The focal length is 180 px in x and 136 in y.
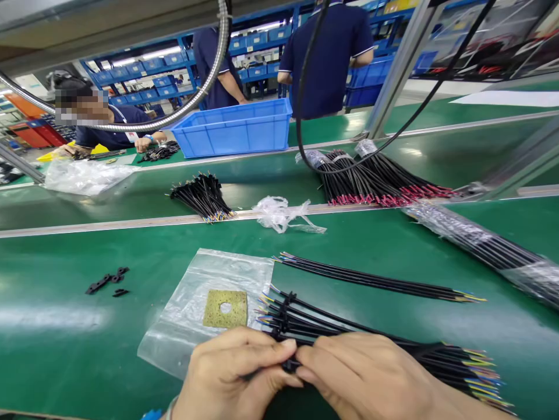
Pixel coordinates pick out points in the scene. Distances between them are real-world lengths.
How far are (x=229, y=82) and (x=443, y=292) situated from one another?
5.991ft

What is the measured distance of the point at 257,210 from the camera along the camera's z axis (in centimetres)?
47.1

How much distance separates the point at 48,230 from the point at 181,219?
0.460 m

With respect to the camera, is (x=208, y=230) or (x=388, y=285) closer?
(x=388, y=285)

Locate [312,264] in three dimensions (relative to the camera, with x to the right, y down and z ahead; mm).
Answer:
(53, 132, 368)

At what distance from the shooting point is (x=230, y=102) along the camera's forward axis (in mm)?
1508

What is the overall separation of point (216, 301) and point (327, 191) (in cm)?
43.2

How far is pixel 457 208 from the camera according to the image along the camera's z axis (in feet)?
1.670

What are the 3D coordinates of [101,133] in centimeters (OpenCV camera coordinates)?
(-110.4, -65.3, 88.0)

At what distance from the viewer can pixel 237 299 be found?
0.300 metres

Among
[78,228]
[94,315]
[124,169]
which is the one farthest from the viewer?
[124,169]

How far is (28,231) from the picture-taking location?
14.92 inches

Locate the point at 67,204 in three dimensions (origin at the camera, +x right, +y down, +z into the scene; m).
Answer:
(-0.962, -0.036, 0.595)

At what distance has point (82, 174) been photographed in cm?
54.3

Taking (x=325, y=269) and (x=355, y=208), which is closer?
(x=325, y=269)

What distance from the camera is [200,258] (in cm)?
35.8

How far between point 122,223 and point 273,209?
1.440 feet

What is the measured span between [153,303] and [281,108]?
1.070 meters

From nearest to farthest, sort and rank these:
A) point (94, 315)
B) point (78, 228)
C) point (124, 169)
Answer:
point (94, 315)
point (78, 228)
point (124, 169)

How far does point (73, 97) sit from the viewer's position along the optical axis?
65.1 cm

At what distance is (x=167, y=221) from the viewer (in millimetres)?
439

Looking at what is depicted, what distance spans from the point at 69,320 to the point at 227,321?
299 millimetres
